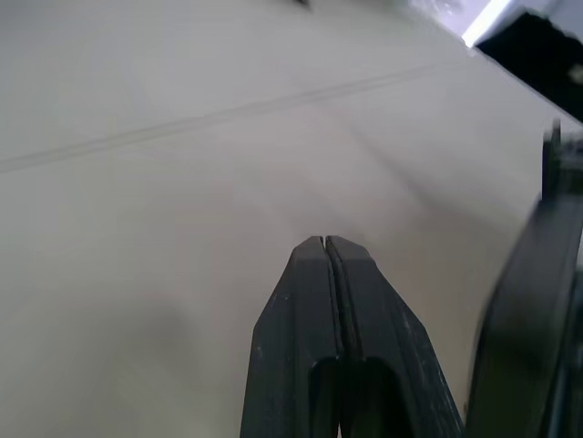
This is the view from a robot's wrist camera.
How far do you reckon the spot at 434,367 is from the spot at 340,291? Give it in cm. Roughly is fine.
2 cm
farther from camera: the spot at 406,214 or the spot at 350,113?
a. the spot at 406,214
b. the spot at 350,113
b
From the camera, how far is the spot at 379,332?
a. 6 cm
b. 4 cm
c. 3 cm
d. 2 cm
a
